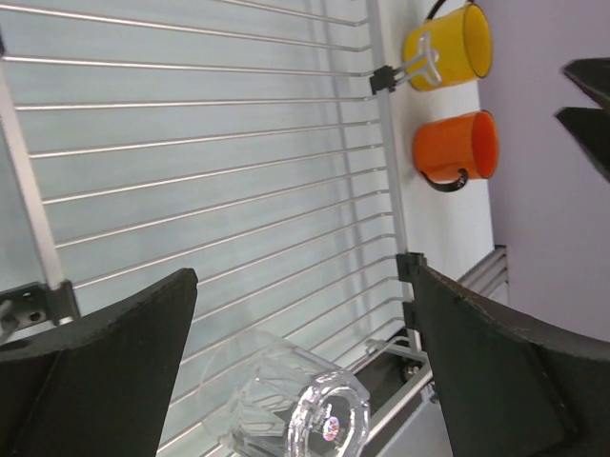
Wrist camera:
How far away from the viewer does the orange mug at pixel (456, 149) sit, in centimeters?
46.4 centimeters

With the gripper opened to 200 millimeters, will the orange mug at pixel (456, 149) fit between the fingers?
yes

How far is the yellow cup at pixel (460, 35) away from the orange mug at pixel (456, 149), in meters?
0.131 meters

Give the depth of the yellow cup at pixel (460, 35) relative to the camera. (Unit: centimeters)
43.0 centimeters

